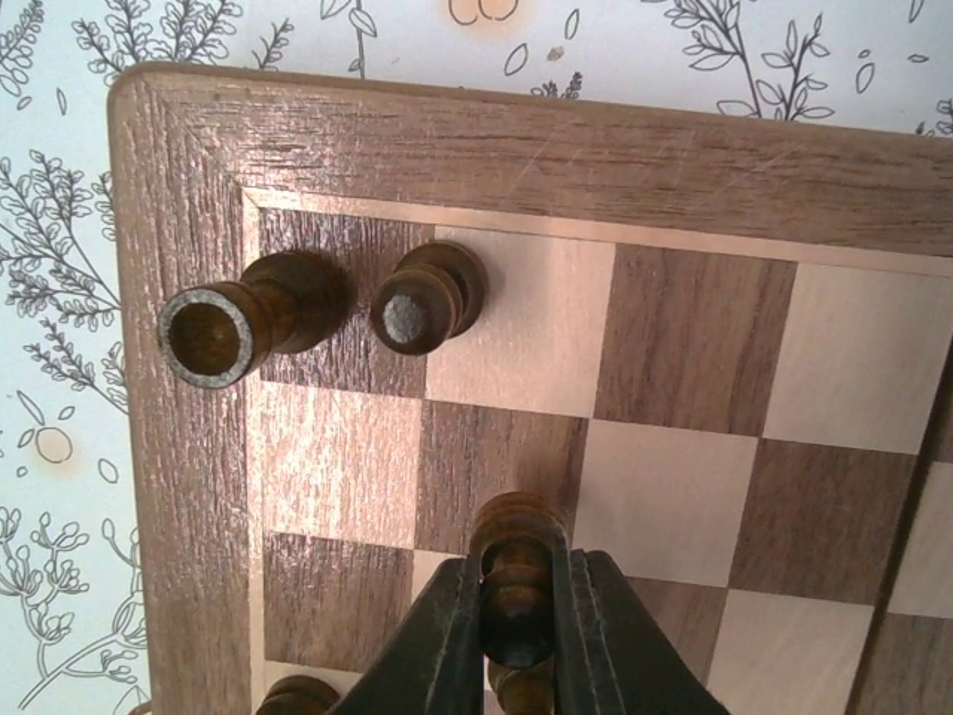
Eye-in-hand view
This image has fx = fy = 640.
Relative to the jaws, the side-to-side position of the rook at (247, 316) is 3.6 cm left.
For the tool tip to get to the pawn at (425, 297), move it 1.4 cm left, 4.4 cm up and 0.7 cm forward.
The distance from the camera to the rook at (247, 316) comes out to 8.1 cm.
